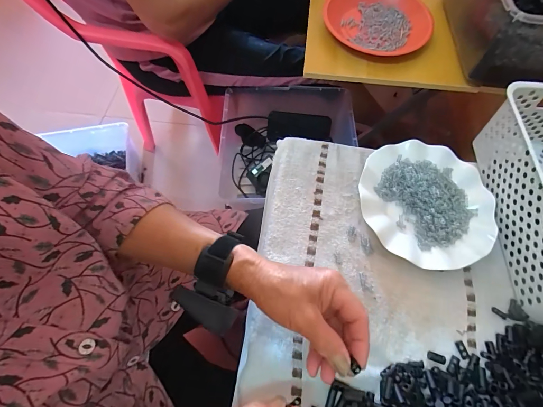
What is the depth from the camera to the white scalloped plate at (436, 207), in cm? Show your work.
Edges: (359, 203), (495, 203)
True span across the line of sight: about 19.1 cm
Apparent span = 495 - 359 = 136 px
Focal length: about 300 px
Depth = focal length * true span / apparent span = 300 * 19.1 / 136 = 42.1 cm
